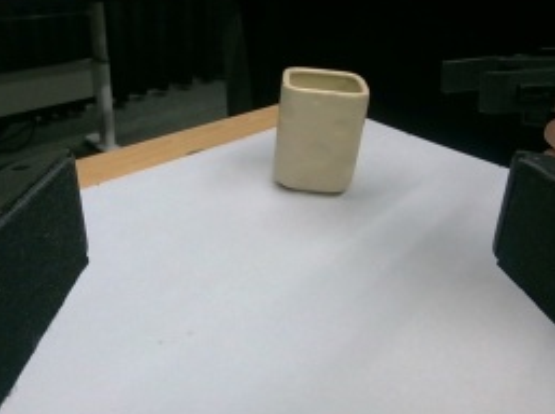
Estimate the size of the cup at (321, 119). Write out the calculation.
Real span ~ 13.2 cm
Opposite edges: (314, 193), (327, 69)
Span in pixels = sqrt((327 - 314)**2 + (193 - 69)**2) = 125 px
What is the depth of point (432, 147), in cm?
61.1
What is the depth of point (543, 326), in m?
0.333
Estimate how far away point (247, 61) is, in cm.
161.3
